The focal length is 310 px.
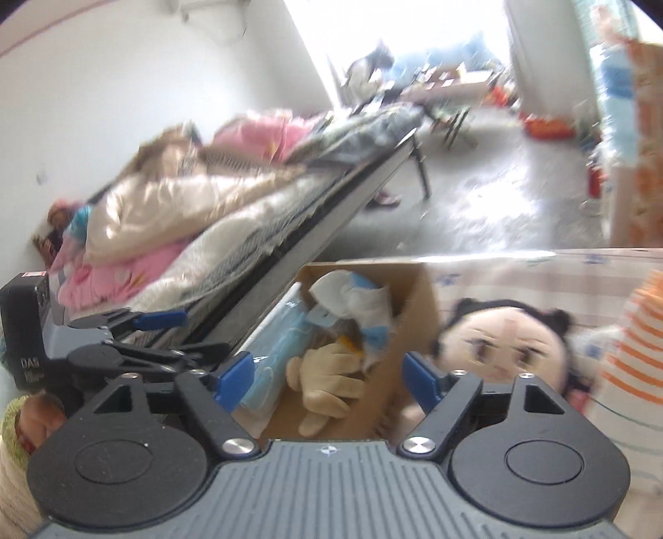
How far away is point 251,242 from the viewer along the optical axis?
76.8 centimetres

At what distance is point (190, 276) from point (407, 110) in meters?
1.183

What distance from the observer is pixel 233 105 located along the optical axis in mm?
2597

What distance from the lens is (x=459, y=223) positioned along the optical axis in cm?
134.3

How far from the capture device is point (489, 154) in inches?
70.18

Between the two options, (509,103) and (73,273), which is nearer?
(73,273)

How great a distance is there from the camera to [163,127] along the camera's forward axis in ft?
7.045

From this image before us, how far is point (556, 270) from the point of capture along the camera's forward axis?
398 millimetres

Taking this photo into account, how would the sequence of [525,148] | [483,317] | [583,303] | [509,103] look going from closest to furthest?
[483,317], [583,303], [525,148], [509,103]

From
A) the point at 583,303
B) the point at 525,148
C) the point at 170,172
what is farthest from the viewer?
the point at 525,148

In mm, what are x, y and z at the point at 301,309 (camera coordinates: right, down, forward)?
(-45, 40, 486)

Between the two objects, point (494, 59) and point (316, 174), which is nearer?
point (316, 174)

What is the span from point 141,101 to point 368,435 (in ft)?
9.421

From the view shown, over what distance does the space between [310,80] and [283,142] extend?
2.233 meters

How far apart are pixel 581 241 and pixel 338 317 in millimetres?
1128

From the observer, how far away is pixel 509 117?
2.211 metres

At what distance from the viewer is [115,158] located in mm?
1903

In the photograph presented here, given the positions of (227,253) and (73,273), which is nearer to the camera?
(227,253)

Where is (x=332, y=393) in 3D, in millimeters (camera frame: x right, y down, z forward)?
(3, 147, 399)

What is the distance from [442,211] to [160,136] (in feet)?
4.373

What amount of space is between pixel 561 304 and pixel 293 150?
1007 mm

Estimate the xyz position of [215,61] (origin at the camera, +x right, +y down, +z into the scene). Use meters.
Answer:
(-1.131, -2.176, 2.314)

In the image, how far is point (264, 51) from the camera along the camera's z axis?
8.551 ft
